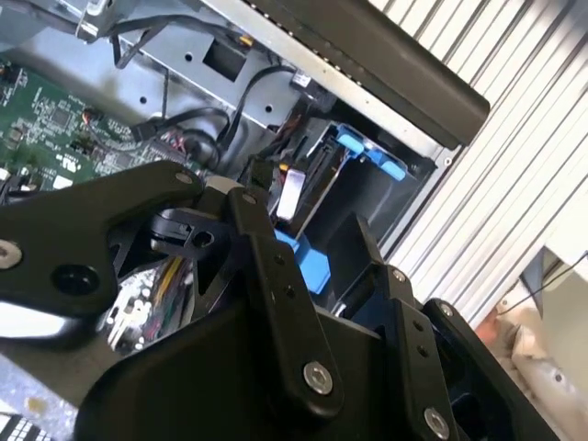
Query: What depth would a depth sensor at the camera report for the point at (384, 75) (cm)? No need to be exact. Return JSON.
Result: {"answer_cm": 19}
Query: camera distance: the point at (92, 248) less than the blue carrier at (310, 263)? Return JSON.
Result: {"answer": true}
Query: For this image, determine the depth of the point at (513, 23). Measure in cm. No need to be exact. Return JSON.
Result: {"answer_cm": 35}
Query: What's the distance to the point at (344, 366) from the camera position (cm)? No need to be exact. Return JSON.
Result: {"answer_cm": 8}
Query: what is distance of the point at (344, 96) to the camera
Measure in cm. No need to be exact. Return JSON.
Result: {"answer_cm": 19}
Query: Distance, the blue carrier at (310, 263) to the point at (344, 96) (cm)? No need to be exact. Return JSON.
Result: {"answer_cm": 10}
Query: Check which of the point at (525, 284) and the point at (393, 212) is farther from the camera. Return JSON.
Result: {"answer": "point at (525, 284)"}
